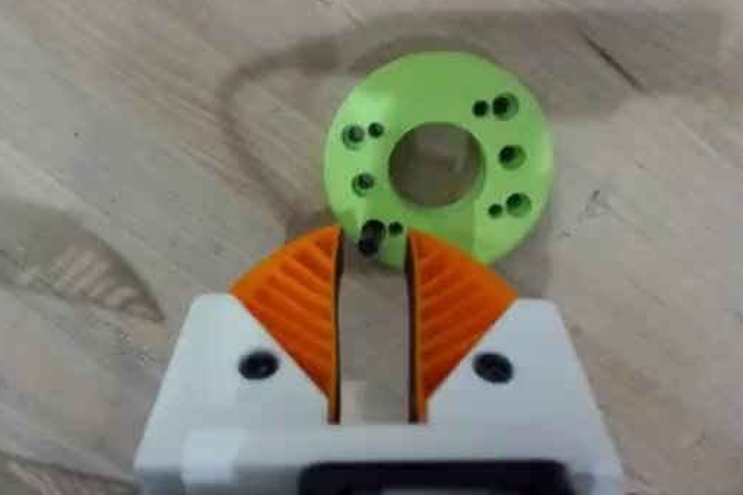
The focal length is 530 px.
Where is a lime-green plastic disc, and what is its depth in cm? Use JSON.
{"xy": [437, 86], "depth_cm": 19.8}
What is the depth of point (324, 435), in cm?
11.3
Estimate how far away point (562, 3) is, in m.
0.206
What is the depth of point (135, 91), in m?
0.225
